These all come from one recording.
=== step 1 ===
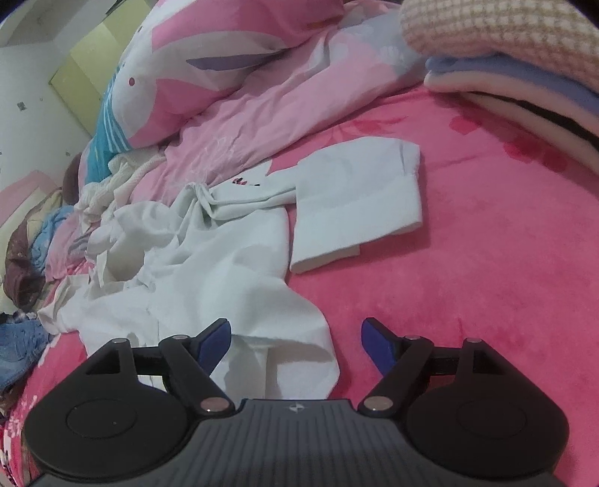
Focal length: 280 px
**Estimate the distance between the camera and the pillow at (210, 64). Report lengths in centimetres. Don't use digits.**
Forty-four centimetres

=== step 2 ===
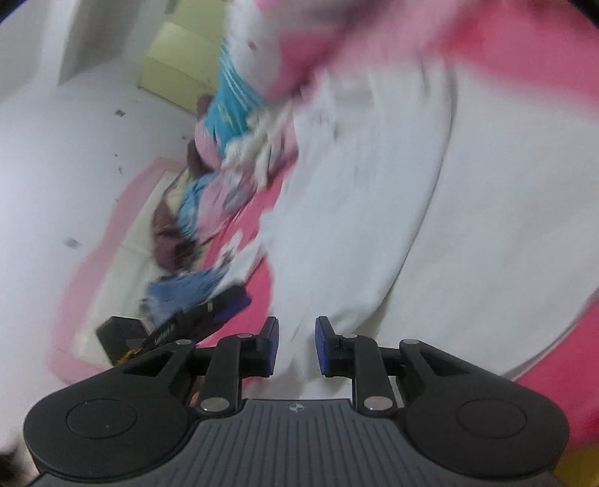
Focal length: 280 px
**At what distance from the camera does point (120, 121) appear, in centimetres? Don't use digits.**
One hundred sixty-five centimetres

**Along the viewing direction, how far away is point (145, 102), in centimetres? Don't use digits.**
One hundred eighty-eight centimetres

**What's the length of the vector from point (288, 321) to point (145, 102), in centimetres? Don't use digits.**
Two hundred forty-four centimetres

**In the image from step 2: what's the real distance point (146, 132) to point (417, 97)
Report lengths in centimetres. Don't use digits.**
Two hundred nine centimetres

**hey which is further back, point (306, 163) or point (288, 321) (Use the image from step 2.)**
Point (306, 163)

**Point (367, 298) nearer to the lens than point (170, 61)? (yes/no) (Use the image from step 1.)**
Yes

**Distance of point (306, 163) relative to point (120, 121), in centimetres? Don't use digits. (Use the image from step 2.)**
One hundred ninety-six centimetres

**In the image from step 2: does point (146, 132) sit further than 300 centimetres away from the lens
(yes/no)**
No

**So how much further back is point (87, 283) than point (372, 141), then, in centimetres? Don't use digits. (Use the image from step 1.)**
Twenty-six centimetres

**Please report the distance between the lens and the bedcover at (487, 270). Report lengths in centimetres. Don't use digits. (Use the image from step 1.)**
Fourteen centimetres

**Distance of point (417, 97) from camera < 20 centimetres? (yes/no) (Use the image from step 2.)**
No

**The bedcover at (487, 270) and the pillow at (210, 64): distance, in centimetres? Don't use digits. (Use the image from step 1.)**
Fifty-seven centimetres

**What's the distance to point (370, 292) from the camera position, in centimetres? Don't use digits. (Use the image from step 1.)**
Seventeen centimetres

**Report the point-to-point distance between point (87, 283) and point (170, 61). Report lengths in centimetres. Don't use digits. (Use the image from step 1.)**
Fifty-three centimetres

